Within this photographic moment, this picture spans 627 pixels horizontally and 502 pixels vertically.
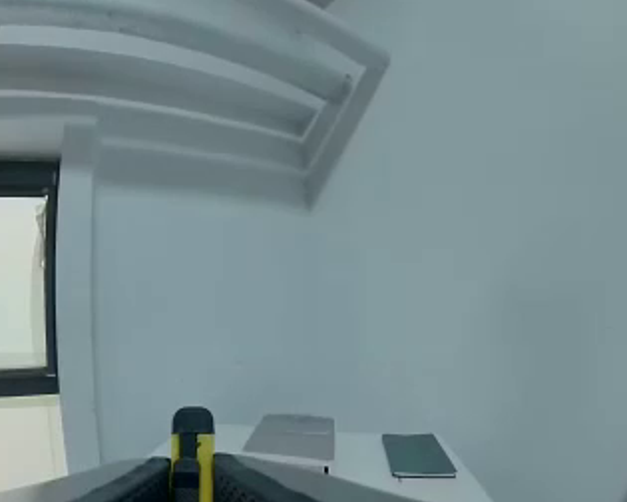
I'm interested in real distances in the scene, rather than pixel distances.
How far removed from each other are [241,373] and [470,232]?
2.872 ft

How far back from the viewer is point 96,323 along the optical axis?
0.721m

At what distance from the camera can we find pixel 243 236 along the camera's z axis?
1150 millimetres

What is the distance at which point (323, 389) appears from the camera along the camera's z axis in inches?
48.75

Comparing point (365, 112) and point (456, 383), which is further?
point (365, 112)

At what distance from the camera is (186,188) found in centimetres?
102.5

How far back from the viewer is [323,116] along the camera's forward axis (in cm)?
137.8

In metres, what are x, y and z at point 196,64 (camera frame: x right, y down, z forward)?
(-0.372, -0.699, 0.990)

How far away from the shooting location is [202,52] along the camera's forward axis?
911mm

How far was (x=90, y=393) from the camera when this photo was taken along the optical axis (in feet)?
2.085

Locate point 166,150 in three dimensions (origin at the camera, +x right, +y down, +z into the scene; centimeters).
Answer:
(-50.7, -38.9, 100.3)

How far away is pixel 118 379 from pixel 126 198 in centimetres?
60.8

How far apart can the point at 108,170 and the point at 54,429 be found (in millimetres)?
1045

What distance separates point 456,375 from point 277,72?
116.5 cm

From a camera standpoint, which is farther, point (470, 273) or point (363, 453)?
point (470, 273)

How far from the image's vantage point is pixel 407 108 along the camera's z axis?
106.6 centimetres

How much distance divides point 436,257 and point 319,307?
545 millimetres

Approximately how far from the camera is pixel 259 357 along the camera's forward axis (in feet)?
3.597

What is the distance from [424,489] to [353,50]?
50.49 inches

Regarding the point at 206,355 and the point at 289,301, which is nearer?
the point at 206,355

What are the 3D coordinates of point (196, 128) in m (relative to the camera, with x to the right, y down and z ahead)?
(-0.427, -0.498, 1.108)
